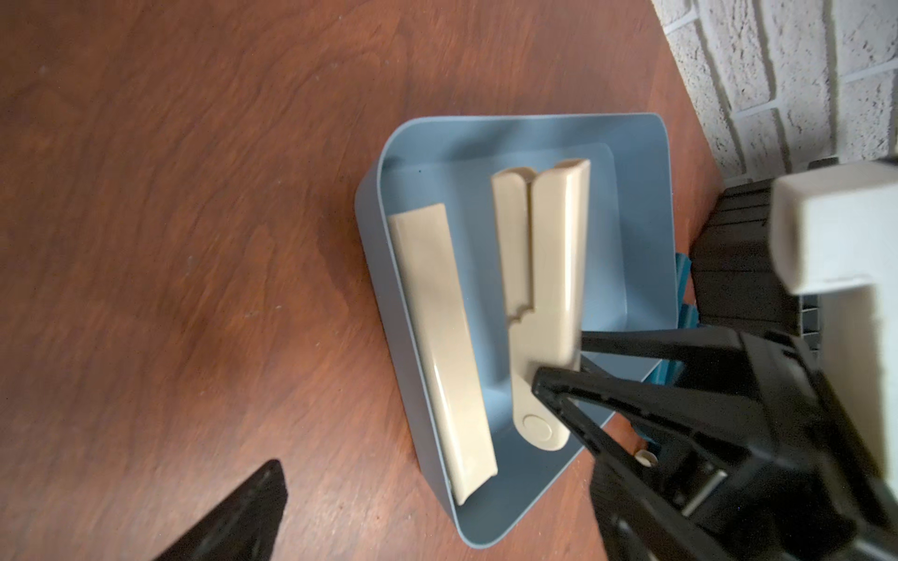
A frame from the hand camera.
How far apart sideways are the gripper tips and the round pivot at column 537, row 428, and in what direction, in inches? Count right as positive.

1.9

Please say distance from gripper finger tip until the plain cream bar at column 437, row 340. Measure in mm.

48

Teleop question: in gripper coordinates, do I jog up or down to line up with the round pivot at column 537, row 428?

down

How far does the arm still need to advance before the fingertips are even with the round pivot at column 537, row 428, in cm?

5.2

